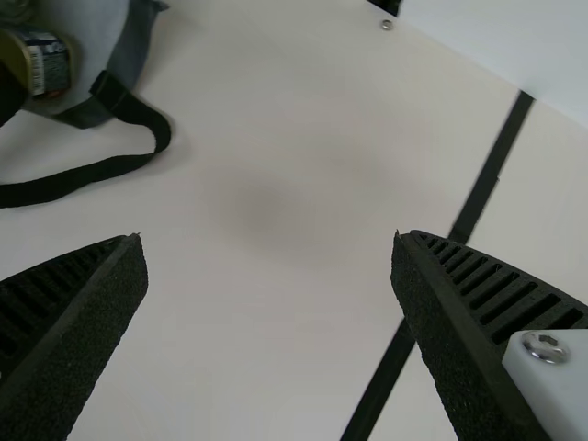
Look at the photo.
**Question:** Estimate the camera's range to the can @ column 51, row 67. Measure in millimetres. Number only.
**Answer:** 287

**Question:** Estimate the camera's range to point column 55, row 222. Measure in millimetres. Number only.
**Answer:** 285

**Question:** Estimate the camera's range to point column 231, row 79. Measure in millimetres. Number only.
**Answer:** 346

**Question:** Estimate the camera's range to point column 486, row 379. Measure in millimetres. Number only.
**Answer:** 60

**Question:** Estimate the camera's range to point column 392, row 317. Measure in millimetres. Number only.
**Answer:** 293

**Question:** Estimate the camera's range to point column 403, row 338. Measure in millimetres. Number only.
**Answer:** 289

